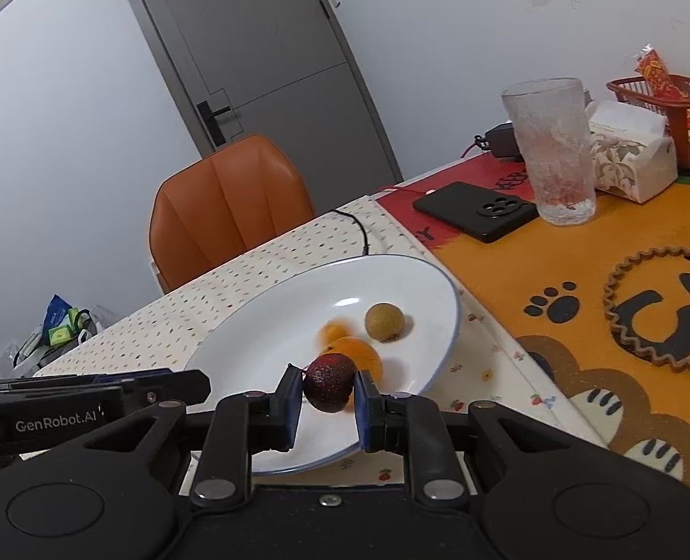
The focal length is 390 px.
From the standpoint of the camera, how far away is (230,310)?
43.2 cm

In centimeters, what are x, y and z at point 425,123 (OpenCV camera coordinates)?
(31.0, -59.6, 138.2)

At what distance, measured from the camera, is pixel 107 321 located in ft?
5.40

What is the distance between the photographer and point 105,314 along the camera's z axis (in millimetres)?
1668

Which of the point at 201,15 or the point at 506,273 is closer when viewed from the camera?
the point at 506,273

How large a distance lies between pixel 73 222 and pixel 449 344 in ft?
6.93

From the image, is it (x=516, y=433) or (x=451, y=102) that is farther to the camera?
(x=451, y=102)

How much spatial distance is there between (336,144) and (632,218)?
5.690 feet

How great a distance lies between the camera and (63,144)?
1505mm

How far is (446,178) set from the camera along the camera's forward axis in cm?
54.2

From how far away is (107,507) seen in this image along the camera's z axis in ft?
0.14

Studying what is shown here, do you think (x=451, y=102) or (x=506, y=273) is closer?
(x=506, y=273)

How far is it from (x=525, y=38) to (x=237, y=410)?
0.88 meters

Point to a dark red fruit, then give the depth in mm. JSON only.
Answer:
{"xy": [330, 382], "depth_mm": 132}

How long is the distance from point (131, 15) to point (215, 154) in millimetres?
1181

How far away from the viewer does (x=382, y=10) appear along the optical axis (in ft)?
3.78

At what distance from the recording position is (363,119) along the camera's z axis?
72.68 inches

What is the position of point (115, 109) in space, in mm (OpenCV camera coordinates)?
(-1112, -844, 1530)
